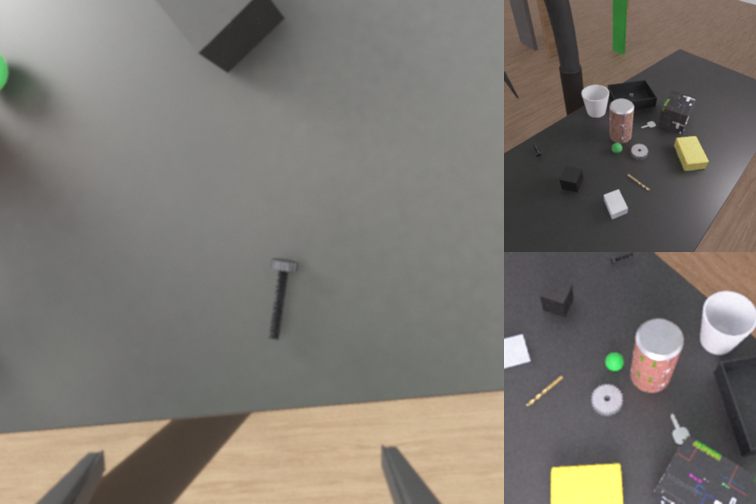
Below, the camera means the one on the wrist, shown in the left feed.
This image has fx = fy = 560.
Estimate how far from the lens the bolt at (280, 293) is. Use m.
~0.298 m
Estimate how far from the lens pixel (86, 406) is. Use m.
~0.350 m
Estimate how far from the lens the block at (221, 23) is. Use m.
~0.263 m
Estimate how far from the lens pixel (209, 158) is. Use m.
~0.314 m
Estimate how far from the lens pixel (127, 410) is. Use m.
~0.342 m
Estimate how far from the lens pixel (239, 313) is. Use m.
~0.315 m
